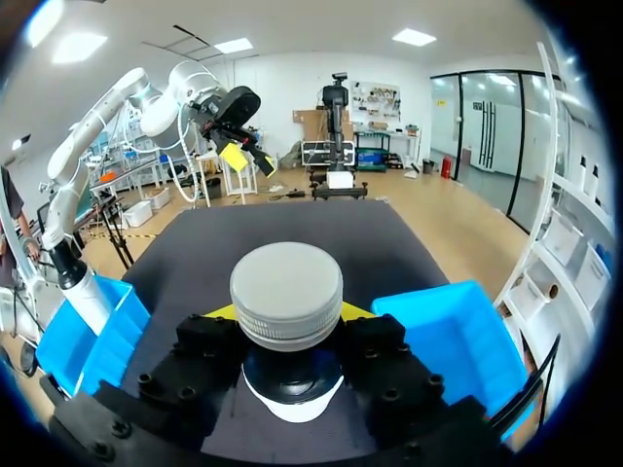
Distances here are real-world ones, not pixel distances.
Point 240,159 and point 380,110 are 4.471 metres apart.
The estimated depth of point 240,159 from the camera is 0.273 metres.
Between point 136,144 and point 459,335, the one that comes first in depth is point 459,335.
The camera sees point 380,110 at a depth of 3.612 metres.
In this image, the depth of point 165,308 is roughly 0.278 metres.
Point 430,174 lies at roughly 3.516 metres from the camera.
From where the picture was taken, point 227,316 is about 0.089 metres away.
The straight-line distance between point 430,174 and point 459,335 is 4.298 metres.
